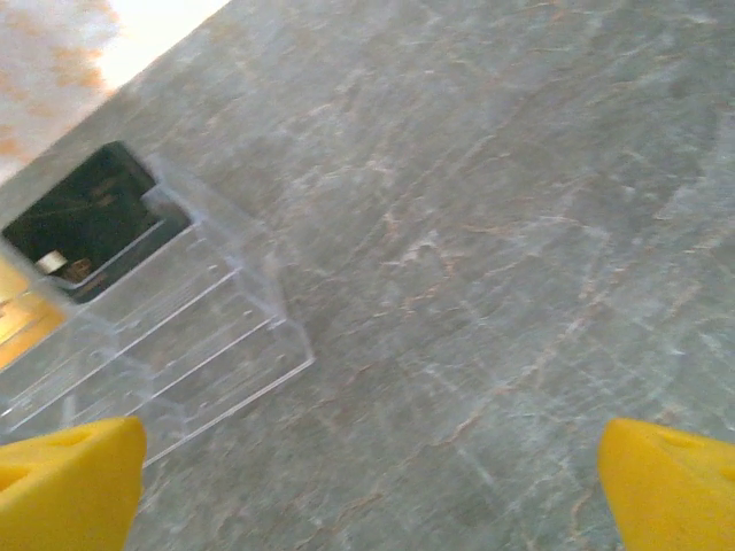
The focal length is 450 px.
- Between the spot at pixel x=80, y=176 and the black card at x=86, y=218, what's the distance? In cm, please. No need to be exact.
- 2cm
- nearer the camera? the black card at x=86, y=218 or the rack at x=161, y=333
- the black card
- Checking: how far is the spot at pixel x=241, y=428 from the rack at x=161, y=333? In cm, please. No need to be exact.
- 10cm
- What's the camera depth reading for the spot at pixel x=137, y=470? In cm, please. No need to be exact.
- 9cm
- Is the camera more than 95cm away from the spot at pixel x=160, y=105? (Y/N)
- N
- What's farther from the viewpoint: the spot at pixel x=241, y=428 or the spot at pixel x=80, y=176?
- the spot at pixel x=241, y=428
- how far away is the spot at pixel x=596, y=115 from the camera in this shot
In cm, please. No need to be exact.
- 24cm
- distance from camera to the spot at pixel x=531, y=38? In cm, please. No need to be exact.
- 28cm
